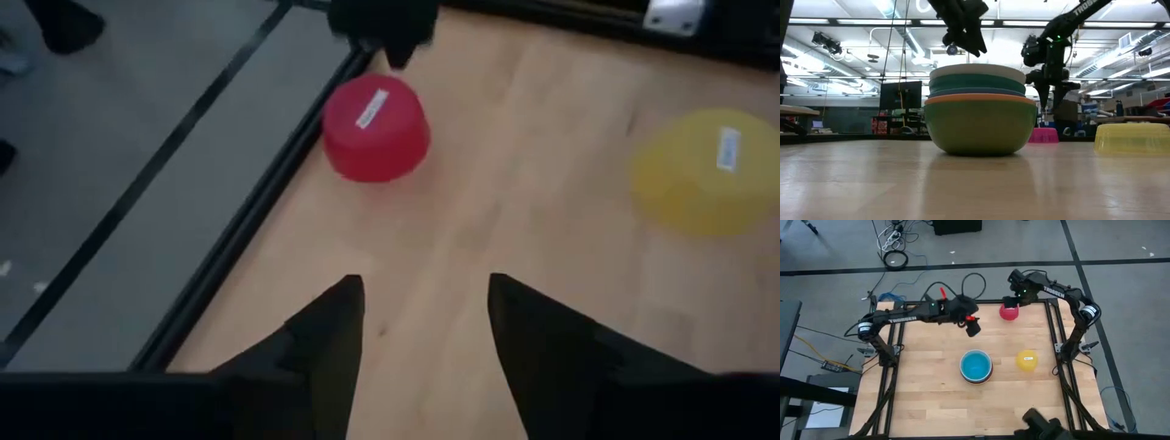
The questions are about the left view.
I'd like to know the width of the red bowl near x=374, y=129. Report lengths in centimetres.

10.6

